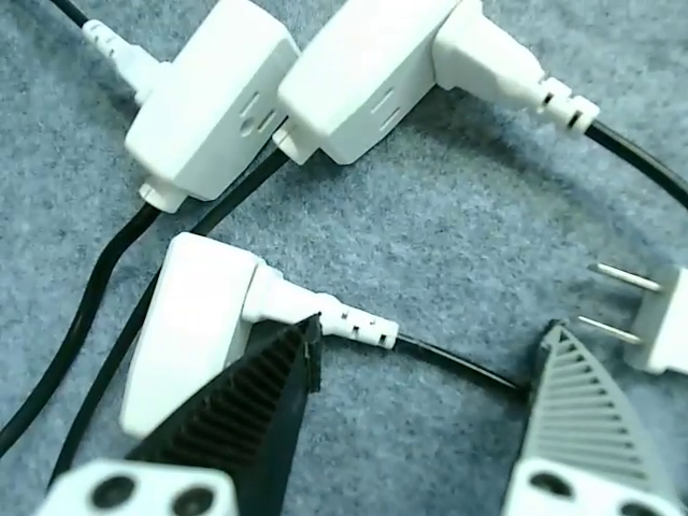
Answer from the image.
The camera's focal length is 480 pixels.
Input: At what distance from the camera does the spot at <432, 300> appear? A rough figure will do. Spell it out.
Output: Six inches.
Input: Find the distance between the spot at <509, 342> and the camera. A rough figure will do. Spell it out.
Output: Six inches.
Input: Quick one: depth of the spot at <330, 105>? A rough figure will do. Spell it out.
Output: Five inches.
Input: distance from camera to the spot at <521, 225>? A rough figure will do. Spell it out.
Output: Six inches.
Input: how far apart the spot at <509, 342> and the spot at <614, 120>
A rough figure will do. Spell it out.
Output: Three inches.
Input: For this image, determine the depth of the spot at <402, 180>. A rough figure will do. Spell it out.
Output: Six inches.
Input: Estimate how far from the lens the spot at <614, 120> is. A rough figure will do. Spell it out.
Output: Six inches.
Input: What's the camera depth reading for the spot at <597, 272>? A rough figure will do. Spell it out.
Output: Five inches.
